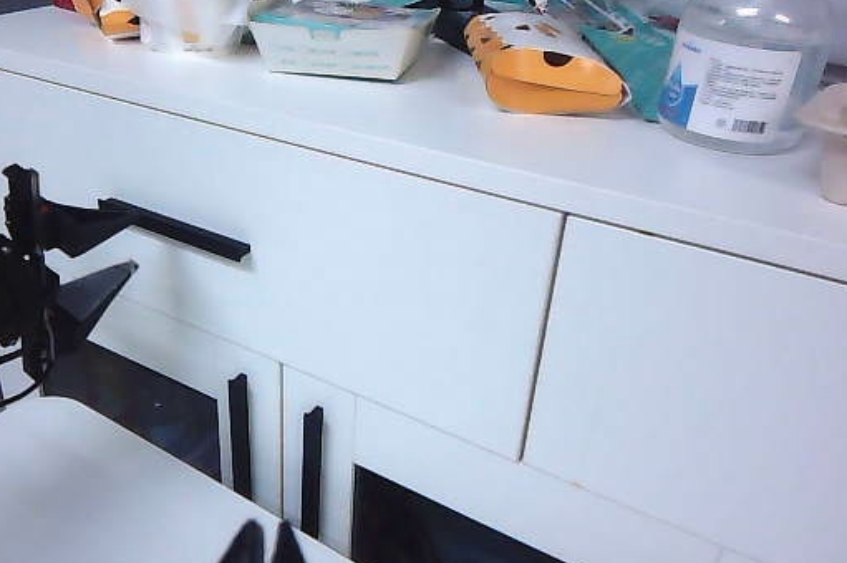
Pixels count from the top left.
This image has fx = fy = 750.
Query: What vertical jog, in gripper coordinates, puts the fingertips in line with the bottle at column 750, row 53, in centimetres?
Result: 5.2 cm down
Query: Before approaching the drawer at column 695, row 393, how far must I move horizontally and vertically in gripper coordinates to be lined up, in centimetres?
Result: 20.4 cm right; 21.2 cm down
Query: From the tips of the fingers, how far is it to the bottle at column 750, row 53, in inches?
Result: 17.0 in
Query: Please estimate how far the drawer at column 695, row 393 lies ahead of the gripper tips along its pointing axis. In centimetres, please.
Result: 25.6 cm
